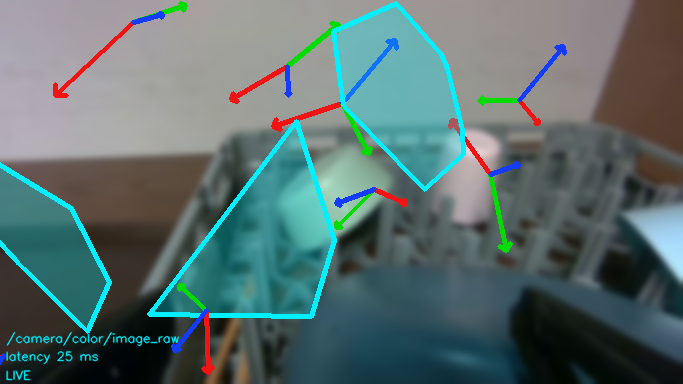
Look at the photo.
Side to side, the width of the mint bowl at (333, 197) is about 0.100 m.
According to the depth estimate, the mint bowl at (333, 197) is 0.278 m from the camera.
